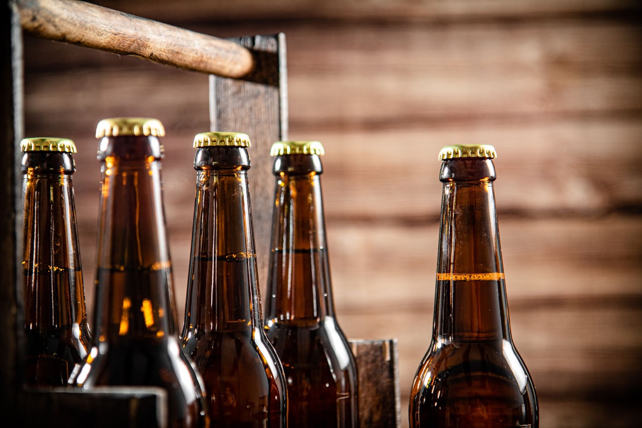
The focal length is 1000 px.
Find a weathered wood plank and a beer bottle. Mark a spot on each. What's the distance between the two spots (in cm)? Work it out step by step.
Weathered wood plank: pixel (259, 124), depth ≈ 71.0 cm
Beer bottle: pixel (228, 292), depth ≈ 54.7 cm
Offset across the image ≈ 10.7 cm
Depth offset = 71.0 − 54.7 = 16.3 cm
Total distance = √(offset across the image² + depth offset²) = √(10.7² + 16.3²) = 19.5 cm
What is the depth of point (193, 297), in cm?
55.7
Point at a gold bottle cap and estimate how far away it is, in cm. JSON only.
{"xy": [130, 127], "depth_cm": 46.9}
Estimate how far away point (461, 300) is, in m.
0.569
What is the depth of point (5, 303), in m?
0.444
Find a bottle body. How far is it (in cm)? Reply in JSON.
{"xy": [51, 270], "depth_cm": 55.4}
